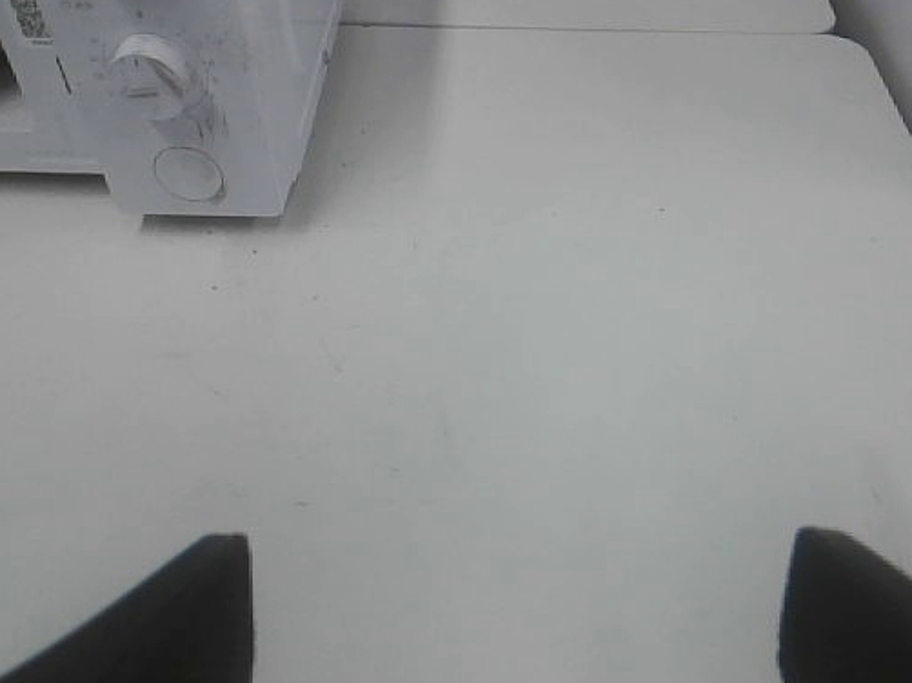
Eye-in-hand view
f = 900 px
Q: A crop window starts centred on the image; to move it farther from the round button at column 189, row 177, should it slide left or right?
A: right
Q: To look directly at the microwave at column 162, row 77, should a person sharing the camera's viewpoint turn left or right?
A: left
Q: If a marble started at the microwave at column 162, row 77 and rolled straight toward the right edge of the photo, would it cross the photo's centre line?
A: yes
